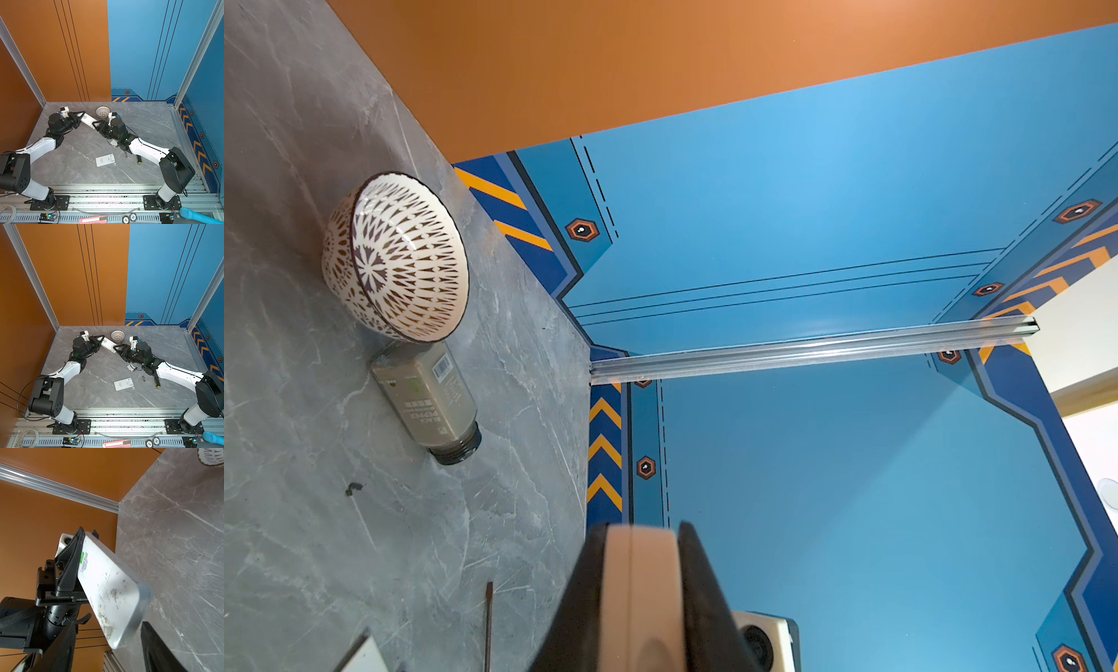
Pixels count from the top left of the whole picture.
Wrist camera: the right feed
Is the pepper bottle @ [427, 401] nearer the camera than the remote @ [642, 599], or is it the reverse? Closer: the remote
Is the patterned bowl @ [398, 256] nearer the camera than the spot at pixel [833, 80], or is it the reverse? Closer: the patterned bowl @ [398, 256]
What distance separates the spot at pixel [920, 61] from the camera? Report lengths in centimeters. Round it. Roughly 36 cm from the viewpoint.
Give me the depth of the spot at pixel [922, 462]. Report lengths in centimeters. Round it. The spot at pixel [922, 462] sits about 79 cm away.
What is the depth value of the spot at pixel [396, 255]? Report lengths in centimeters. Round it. The spot at pixel [396, 255] sits about 29 cm away.
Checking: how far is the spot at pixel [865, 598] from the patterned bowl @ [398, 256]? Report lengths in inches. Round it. Straight line: 34 in.
